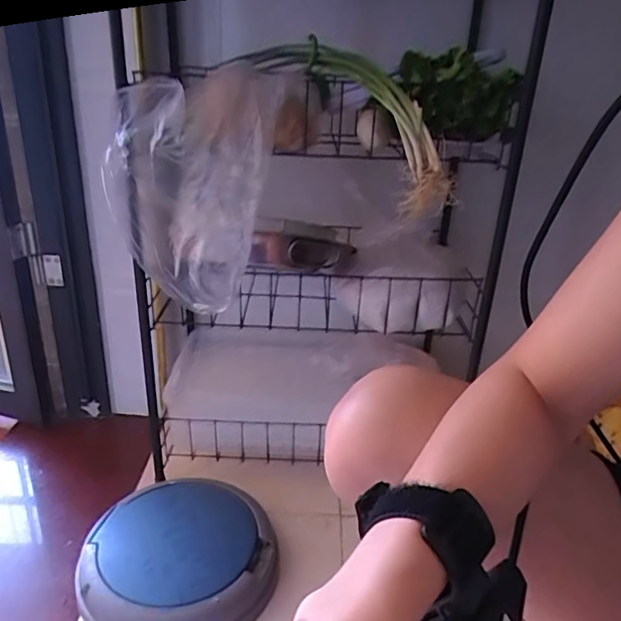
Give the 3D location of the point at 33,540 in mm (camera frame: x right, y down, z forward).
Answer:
(-355, 295, 689)

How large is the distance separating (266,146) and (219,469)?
478mm

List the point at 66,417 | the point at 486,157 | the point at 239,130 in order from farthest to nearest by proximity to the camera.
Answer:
the point at 66,417 > the point at 486,157 > the point at 239,130

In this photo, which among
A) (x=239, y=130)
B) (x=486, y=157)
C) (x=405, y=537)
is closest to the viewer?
(x=405, y=537)

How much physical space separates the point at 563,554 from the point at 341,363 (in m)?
0.444

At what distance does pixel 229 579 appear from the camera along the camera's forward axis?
599 millimetres

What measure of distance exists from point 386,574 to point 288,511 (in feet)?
1.882

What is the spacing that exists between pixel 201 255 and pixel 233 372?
1.125ft

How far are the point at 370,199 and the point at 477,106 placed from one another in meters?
0.255

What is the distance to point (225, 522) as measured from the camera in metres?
0.668

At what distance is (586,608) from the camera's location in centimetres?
34.5

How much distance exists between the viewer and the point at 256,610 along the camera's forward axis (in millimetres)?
601

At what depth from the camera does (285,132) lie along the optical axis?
0.608 metres

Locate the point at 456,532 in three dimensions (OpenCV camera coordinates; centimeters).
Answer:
(6.5, 9.9, 23.8)

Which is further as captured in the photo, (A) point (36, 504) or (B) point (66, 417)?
(B) point (66, 417)

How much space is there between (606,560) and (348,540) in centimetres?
42.5

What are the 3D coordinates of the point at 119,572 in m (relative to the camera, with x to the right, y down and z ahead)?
(-0.212, 0.292, 0.598)

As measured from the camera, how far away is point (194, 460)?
80.2cm

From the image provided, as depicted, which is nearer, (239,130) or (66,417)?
(239,130)

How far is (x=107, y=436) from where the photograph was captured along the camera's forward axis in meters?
0.921

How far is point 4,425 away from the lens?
0.921m

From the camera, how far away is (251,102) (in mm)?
566

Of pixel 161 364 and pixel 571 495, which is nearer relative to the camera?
pixel 571 495
